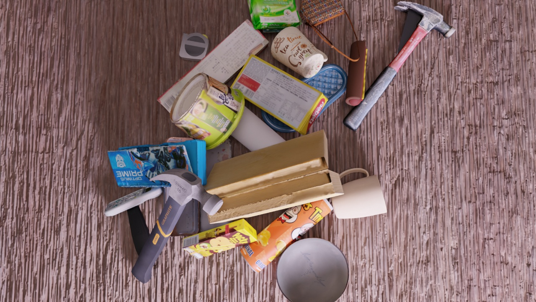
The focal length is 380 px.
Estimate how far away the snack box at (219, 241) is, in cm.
80.9
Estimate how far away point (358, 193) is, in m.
0.782
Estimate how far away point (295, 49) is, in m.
0.803
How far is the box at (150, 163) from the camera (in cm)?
78.6
